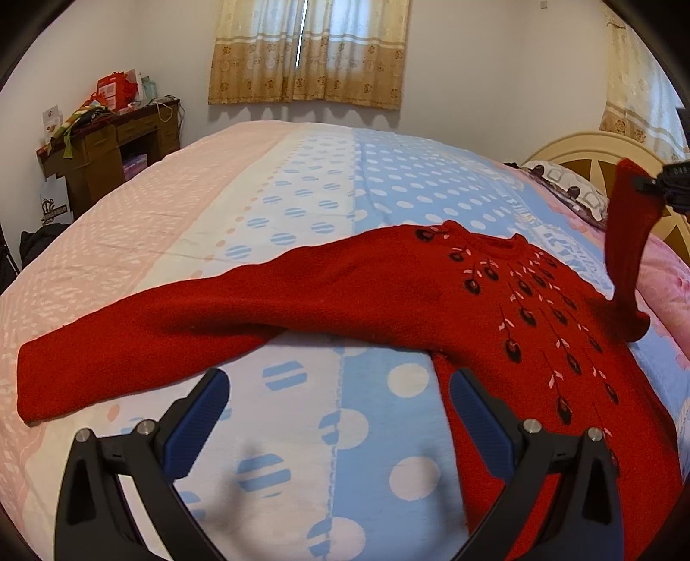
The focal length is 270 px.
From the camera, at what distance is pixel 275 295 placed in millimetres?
220

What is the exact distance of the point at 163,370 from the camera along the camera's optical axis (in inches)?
6.03

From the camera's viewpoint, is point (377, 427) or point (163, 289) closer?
point (377, 427)

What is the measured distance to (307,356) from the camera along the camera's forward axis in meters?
0.19

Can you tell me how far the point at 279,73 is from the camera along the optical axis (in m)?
1.39

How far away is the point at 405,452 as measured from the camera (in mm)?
140

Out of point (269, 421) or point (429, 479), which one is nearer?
point (429, 479)

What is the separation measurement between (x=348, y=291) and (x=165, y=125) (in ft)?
7.22

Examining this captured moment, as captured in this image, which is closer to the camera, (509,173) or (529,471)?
(529,471)

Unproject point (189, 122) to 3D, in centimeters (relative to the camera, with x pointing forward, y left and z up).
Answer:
(162.3, 125.6, 146.9)

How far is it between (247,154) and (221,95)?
64.68 inches

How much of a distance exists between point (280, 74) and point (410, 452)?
2.17 m

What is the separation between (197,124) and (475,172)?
2.15 meters

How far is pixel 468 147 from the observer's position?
1.77 meters

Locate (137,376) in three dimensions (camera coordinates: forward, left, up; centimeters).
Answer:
(14.2, 14.4, -5.9)

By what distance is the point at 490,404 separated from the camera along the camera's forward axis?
0.250 ft

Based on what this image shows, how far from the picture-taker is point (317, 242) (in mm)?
310
